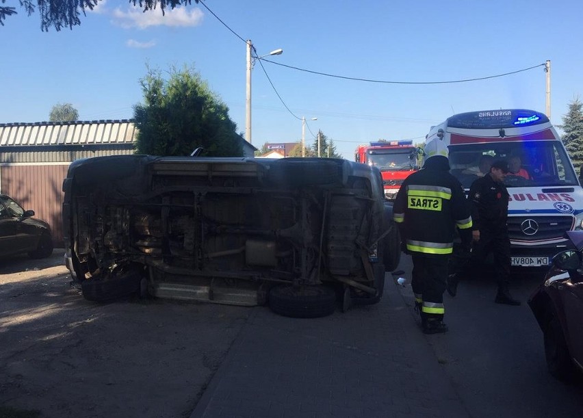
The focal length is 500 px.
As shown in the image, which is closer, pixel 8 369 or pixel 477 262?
pixel 8 369

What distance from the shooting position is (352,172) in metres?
5.34

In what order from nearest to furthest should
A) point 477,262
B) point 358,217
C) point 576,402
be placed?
point 576,402, point 358,217, point 477,262

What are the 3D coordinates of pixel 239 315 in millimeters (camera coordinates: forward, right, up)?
(5629, -586, -1203)

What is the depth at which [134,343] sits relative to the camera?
469 centimetres

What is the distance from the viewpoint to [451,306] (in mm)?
6629

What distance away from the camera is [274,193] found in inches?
213

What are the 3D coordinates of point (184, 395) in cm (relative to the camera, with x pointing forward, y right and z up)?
(369, -80, -138)

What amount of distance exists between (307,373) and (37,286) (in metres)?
5.20

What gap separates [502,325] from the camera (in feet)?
19.0

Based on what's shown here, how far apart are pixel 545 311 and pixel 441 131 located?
554 cm

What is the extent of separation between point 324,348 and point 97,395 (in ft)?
6.64

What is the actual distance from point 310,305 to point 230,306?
3.49ft

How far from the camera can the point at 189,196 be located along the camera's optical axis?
5.64 metres

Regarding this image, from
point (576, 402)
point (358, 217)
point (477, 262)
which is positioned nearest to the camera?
point (576, 402)

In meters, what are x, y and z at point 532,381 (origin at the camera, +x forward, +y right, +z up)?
(4.23, 2.05, -1.47)

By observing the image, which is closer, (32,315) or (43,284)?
(32,315)

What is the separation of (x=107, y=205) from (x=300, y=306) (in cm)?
249

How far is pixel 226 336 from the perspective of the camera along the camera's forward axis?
4.95 meters

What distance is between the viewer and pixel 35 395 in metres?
3.61

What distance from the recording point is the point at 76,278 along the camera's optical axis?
6.08 m

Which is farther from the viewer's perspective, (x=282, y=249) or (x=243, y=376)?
(x=282, y=249)

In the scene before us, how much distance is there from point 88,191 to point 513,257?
5821mm
